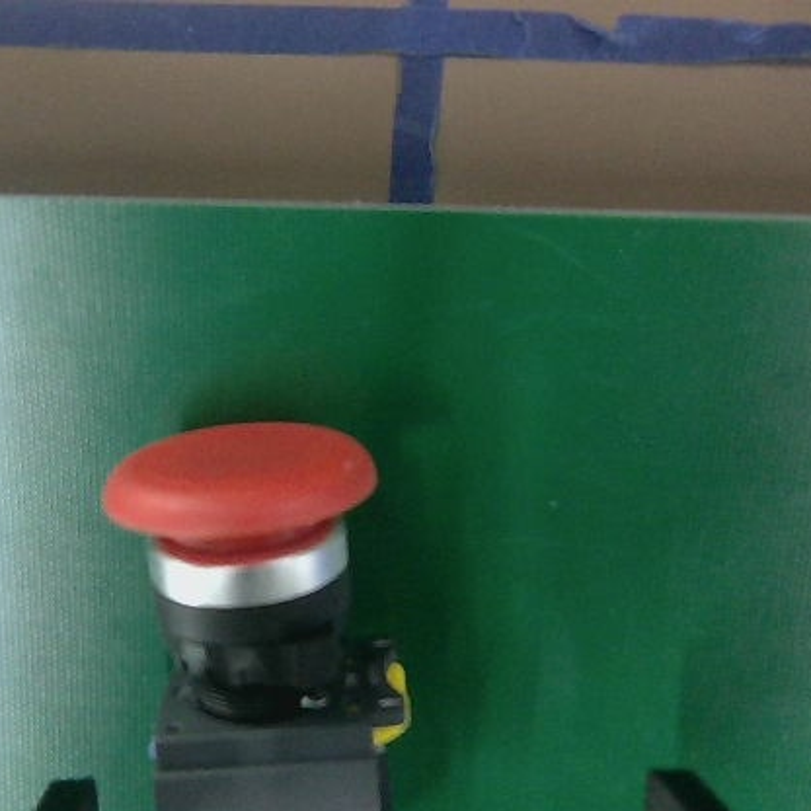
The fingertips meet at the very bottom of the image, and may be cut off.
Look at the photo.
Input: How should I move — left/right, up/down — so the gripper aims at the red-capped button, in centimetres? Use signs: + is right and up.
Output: [-1.9, 5.8]
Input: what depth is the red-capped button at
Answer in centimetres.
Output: 12.8
